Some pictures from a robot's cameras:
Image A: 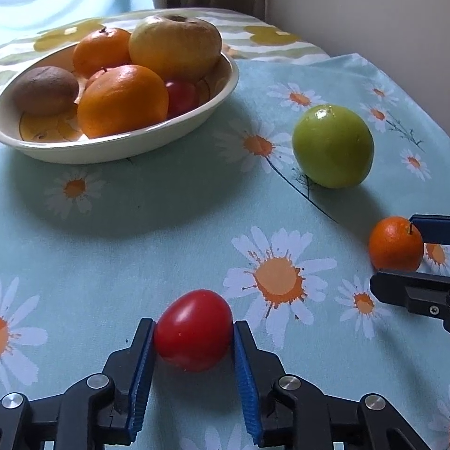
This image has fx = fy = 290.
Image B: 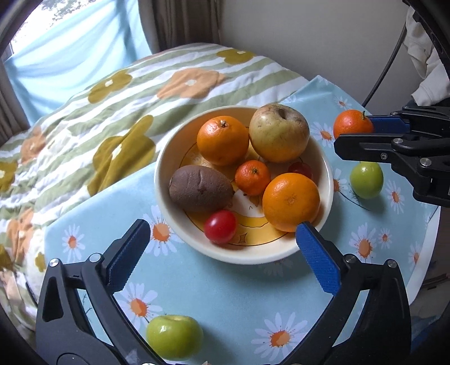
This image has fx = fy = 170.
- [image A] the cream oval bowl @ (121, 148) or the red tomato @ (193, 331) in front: The red tomato
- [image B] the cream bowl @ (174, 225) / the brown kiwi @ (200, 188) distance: 4.0 cm
